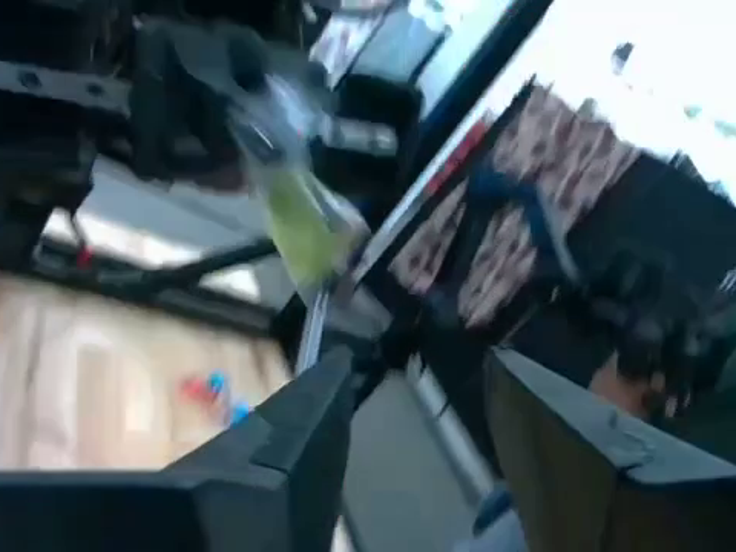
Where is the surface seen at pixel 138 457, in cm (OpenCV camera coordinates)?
(-21.2, 16.9, 45.9)

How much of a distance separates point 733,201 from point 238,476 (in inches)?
93.17

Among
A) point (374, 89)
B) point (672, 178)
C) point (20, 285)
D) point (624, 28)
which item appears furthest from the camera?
point (624, 28)

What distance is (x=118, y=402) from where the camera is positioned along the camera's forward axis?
0.49 metres

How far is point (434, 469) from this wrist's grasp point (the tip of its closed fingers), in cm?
241.3

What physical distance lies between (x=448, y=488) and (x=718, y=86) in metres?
2.98

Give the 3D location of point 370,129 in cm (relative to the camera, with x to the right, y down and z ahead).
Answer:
(0.1, -7.3, 24.7)

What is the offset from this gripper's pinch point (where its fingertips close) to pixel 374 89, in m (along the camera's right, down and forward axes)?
(-0.008, -0.112, 0.137)

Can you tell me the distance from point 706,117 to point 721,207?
1550 mm

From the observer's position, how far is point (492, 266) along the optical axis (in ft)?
8.52

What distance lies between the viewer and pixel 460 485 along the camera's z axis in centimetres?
233.2

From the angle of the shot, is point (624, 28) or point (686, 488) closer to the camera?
point (686, 488)

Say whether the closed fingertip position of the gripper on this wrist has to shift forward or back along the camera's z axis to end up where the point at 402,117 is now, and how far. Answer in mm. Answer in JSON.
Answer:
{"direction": "forward", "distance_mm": 141}

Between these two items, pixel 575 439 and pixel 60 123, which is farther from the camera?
pixel 60 123

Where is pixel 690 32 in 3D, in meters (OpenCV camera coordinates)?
(2.175, -1.637, 3.294)

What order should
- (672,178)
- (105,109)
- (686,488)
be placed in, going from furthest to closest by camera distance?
(672,178) → (105,109) → (686,488)

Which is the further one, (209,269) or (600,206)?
(600,206)

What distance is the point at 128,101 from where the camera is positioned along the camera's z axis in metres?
0.18

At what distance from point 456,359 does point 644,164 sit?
4.208ft

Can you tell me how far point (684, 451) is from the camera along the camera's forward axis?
6.1 cm

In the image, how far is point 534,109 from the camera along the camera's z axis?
2.63m

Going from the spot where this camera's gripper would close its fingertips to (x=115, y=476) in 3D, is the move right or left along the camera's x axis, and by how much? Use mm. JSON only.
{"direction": "left", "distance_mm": 30}

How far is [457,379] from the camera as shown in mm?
2577

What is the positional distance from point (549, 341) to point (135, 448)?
2101 millimetres

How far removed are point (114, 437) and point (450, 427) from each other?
87.90 inches

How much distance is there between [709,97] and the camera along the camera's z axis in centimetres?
311.2

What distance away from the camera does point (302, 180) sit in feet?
0.51
